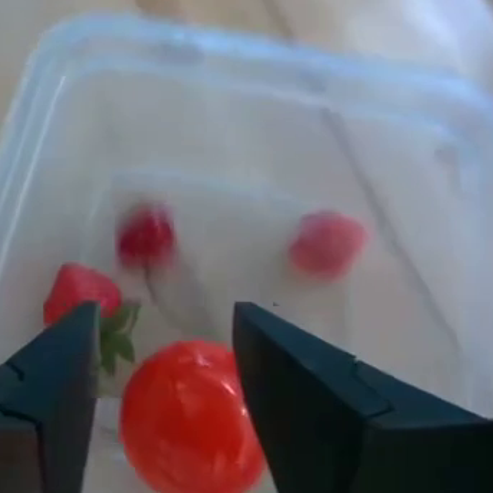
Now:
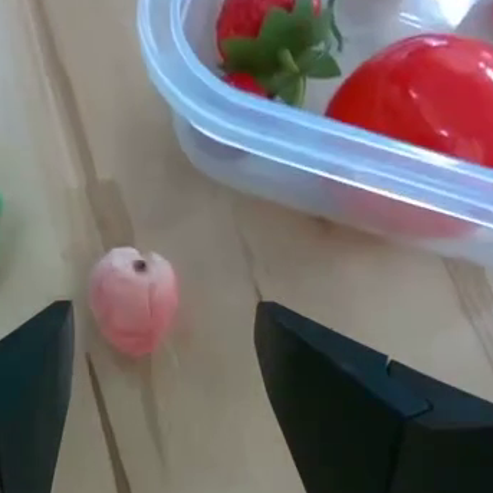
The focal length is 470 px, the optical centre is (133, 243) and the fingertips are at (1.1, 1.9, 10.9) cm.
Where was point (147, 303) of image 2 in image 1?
out of view
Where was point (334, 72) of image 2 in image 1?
[130, 356]
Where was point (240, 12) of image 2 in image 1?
[65, 296]
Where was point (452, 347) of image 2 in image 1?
out of view
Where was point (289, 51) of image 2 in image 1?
[99, 331]
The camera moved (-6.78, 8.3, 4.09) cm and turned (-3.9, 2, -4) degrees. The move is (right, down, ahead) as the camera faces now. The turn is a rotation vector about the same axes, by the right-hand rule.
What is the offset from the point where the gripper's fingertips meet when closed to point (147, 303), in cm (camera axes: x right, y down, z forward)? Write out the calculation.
Same point in image 1: out of view, so can't triangulate
Depth by eye ≈ 13.1 cm
Right of the camera = (x - centre x) × depth / focal length = (147 - 133) × 13.1 / 470 = 0.4 cm
Down from the camera = (y - centre y) × depth / focal length = (303 - 243) × 13.1 / 470 = 1.7 cm
Offset = (right, down, depth) - fingertips = (0.4, 1.7, 13.1) - (1.1, 1.9, 10.9) = (-0.7, -0.2, 2.2) cm
Between the fingers? no
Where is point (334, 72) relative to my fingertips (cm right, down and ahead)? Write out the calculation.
Same point in image 1: (130, 356)
Lens distortion: small
With the camera's turn undone = (130, 356) rotated by (3.9, -2, 4) degrees = (107, 322)
Parallax in y = 322 - 72 = 250 px
Pixels from centre = 322 - 243 = 79 px
Depth = (focal length × move down - pixels from centre × move ahead) / parallax = (470 × 8.3 - 79 × 4.09) / 250 = (3901 - 323.11) / 250 = 3577.89 / 250 = 14.3 cm
Right of the camera = (x - centre x) × depth / focal length = (334 - 133) × 14.3 / 470 = 6.1 cm
Down from the camera = (y - centre y) × depth / focal length = (72 - 243) × 14.3 / 470 = -5.2 cm
Offset = (right, down, depth) - fingertips = (6.1, -5.2, 14.3) - (1.1, 1.9, 10.9) = (5.0, -7.1, 3.4) cm
Between the fingers? no
